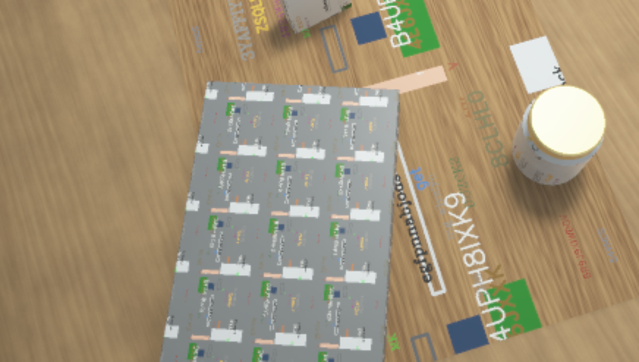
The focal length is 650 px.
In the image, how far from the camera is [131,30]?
774 millimetres

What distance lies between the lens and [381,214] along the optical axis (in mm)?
617

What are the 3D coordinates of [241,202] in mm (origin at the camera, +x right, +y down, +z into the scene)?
(-74, 20, 639)

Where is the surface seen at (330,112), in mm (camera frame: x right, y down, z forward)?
(12, -69, 652)

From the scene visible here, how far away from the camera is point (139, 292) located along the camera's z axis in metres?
0.69

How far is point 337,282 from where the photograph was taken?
60.6cm

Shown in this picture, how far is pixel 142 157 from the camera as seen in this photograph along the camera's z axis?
28.64 inches

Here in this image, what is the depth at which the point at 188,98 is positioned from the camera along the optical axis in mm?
739

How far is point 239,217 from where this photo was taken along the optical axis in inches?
24.99

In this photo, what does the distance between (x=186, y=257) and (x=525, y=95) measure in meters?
0.39

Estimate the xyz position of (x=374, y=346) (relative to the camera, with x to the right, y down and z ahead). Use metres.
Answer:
(0.050, 0.146, 0.586)

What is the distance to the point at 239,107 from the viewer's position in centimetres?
66.6

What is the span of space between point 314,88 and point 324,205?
123mm

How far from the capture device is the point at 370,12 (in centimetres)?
74.0

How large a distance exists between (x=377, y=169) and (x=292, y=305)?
0.489 feet
